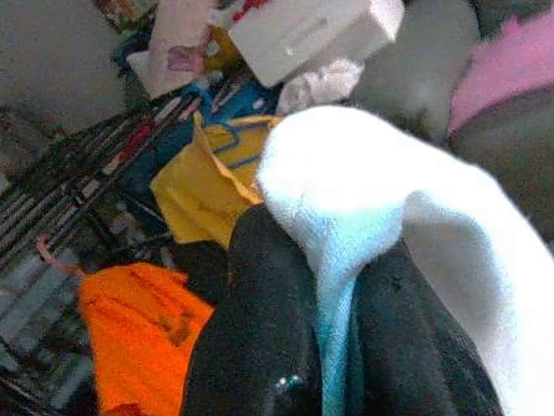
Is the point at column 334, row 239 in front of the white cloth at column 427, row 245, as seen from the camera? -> yes
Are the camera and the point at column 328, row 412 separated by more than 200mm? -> no
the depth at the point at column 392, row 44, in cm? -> roughly 121.8cm
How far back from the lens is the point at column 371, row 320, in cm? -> roughly 6.4cm
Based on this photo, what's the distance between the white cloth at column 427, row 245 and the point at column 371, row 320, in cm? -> roughly 3.0cm
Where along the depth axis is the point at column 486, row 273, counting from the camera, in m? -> roughly 0.088m
